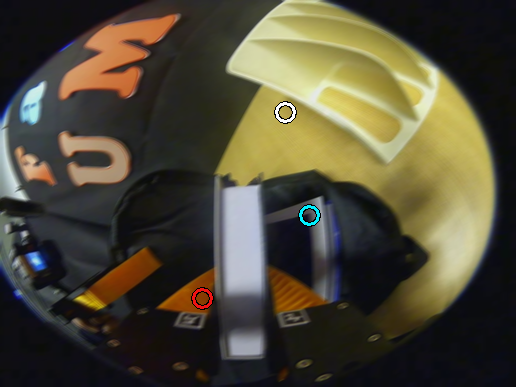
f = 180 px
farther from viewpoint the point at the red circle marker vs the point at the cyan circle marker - The point at the cyan circle marker.
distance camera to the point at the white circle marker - 36.2 cm.
